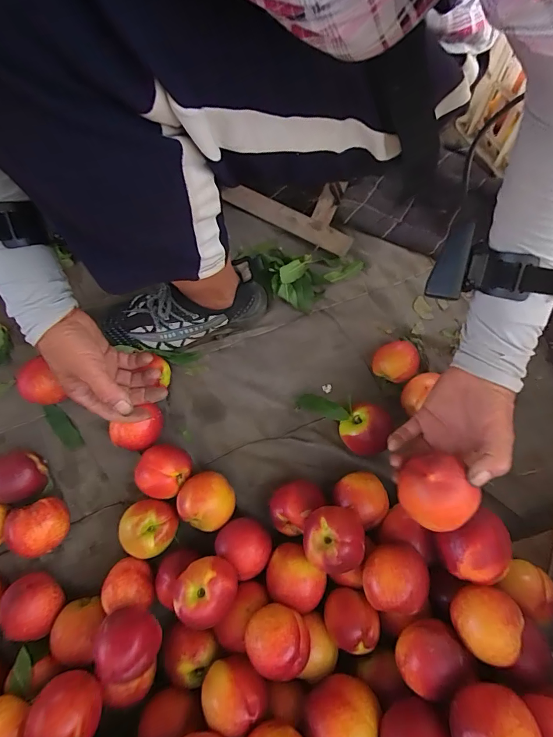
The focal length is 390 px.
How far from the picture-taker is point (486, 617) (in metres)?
0.35

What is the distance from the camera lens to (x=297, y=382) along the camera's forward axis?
535mm

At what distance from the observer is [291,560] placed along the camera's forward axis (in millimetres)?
419

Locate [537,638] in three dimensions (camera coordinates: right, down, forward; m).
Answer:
(0.253, 0.262, 0.377)

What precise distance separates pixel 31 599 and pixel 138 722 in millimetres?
163

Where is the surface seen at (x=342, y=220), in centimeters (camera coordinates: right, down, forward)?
(10.2, -22.8, 60.0)

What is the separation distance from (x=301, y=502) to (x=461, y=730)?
222 mm

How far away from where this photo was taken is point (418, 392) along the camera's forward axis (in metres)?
0.47

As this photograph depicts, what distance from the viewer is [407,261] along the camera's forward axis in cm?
58.9

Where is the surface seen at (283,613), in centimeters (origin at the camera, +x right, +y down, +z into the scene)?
(0.7, 23.5, 37.3)

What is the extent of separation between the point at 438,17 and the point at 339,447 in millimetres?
419

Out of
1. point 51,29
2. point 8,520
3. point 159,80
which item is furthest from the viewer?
point 8,520

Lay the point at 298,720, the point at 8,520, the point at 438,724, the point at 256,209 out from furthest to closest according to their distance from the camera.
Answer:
the point at 256,209 → the point at 8,520 → the point at 298,720 → the point at 438,724

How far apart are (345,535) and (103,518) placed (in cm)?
30.4

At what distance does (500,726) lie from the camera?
296 mm

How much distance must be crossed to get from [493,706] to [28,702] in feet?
1.35

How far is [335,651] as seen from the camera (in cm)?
40.5

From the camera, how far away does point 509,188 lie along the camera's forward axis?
30.4cm

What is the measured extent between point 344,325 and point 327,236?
140 mm

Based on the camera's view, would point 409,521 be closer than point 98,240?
No

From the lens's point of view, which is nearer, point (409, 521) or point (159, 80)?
point (159, 80)

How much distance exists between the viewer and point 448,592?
16.65 inches

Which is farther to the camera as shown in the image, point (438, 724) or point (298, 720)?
point (298, 720)
